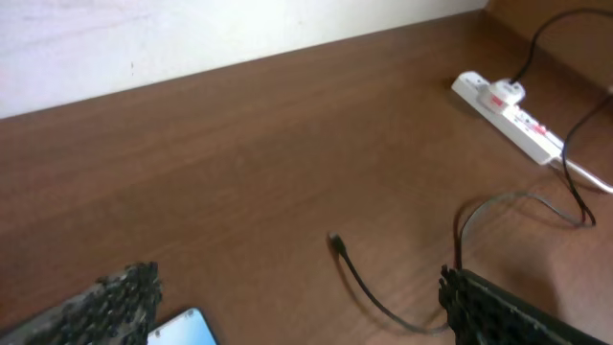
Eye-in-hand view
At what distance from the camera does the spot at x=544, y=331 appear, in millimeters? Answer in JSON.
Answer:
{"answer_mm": 60}
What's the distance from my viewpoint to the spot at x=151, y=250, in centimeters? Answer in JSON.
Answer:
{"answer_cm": 30.4}
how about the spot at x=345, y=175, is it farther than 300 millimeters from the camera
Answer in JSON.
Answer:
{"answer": true}
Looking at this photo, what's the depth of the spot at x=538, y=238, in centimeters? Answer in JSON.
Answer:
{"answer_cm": 41.6}
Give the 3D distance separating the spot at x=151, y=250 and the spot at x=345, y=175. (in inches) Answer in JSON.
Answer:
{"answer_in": 9.4}
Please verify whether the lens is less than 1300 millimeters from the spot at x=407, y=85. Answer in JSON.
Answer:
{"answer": true}
